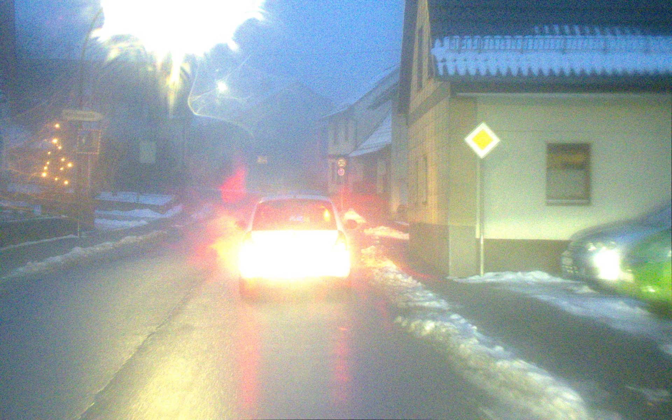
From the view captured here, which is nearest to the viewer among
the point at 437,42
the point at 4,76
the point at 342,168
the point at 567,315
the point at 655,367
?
the point at 655,367

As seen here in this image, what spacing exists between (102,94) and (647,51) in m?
19.5

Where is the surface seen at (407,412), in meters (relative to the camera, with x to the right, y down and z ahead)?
(0.50, 1.39, 8.09)

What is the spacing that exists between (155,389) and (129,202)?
47726 millimetres

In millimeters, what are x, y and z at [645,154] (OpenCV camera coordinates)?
(4937, -804, 19016)

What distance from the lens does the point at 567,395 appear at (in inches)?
312

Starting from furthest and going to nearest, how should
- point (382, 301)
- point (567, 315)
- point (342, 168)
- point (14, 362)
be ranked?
point (342, 168) → point (382, 301) → point (567, 315) → point (14, 362)

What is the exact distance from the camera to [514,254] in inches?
745

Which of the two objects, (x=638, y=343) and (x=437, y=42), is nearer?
(x=638, y=343)

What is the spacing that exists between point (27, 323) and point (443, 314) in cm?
467

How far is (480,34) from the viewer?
1905cm

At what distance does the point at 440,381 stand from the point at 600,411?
6.79ft

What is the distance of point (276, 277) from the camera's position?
16.0 m

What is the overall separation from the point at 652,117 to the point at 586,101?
1082 mm

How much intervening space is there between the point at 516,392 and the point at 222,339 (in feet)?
13.5

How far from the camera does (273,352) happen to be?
16.0 meters

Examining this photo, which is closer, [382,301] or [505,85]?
[382,301]

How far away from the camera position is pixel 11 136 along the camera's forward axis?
190ft

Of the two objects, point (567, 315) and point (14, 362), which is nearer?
point (14, 362)

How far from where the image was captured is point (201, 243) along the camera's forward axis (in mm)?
15969

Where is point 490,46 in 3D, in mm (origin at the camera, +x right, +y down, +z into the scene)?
(2467, -2488, 18866)

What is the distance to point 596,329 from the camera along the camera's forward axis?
12076 millimetres

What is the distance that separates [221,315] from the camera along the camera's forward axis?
1420 cm
